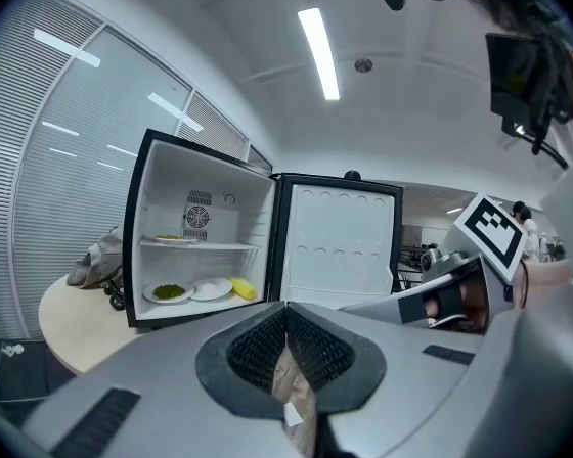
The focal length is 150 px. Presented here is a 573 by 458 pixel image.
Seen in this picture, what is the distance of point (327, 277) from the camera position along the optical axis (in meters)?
0.466

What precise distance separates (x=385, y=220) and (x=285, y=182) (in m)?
0.343

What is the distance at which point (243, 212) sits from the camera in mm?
623

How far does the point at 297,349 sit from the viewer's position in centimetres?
9.1

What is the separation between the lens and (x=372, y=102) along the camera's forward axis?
2.072m

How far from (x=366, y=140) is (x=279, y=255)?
2.875 m

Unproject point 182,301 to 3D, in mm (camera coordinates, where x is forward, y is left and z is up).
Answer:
(368, 294, -208)

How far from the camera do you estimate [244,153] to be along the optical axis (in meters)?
2.065

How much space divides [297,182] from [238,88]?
2362 millimetres

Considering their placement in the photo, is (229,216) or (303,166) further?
(303,166)

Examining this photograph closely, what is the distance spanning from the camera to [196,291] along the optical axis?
0.426 metres

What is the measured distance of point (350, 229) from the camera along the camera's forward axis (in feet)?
1.528

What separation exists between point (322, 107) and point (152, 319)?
3508 millimetres

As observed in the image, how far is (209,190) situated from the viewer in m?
0.547

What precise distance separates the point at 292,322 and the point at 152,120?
5.535 feet

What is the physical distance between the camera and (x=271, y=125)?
254.5 centimetres

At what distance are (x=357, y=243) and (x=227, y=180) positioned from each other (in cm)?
48.5

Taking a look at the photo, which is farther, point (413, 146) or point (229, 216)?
point (413, 146)

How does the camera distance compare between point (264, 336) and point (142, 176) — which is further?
point (142, 176)

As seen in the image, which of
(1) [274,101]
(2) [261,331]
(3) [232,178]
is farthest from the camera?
(1) [274,101]

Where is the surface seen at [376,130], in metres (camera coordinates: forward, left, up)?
(2.262, -1.619, 1.762)

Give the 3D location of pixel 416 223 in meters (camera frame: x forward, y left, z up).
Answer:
(3.279, -3.328, 0.122)

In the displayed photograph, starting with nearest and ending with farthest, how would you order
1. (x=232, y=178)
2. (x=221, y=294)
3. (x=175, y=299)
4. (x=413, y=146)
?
1. (x=175, y=299)
2. (x=221, y=294)
3. (x=232, y=178)
4. (x=413, y=146)
